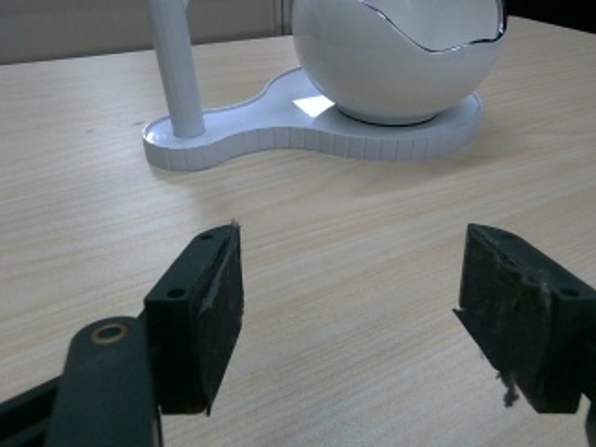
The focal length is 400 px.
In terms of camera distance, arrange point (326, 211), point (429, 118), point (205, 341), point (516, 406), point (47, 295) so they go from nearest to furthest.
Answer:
1. point (205, 341)
2. point (516, 406)
3. point (47, 295)
4. point (326, 211)
5. point (429, 118)

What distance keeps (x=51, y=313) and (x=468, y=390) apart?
0.148 metres

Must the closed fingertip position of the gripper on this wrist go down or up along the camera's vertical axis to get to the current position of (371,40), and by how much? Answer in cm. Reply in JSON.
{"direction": "up", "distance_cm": 10.3}

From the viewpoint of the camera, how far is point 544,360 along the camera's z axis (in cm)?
6.7

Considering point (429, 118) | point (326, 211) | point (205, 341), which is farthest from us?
point (429, 118)

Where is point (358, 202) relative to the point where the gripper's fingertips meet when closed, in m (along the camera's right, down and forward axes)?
(0.016, -0.018, 0.103)

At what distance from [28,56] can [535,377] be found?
5.251 ft

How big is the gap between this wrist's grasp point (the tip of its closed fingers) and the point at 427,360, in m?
0.055

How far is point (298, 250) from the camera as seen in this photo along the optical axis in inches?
7.16

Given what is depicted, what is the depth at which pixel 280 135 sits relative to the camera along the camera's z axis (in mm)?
260

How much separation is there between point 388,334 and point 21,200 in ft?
0.630

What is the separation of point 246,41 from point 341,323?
0.428 meters

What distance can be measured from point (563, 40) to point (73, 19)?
137.0cm

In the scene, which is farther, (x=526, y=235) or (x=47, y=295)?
(x=526, y=235)

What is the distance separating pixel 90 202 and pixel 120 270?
0.061 meters

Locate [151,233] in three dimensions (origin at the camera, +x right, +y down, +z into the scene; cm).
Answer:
(-6.8, 0.5, 19.1)

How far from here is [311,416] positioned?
12.0 cm

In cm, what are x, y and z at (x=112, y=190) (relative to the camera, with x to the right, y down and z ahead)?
(-9.9, -1.7, 22.0)

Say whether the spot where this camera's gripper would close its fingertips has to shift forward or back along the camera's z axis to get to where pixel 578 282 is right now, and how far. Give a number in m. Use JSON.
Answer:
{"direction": "back", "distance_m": 0.043}

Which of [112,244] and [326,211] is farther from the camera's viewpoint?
[326,211]

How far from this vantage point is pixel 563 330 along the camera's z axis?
0.213ft

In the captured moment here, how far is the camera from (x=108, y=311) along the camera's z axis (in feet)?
0.497

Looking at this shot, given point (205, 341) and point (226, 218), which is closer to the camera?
point (205, 341)

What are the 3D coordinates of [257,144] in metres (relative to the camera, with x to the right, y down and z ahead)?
(-0.025, -0.050, 0.259)

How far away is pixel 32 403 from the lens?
0.060 metres

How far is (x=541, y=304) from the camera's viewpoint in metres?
0.068

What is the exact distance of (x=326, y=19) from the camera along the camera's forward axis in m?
0.218
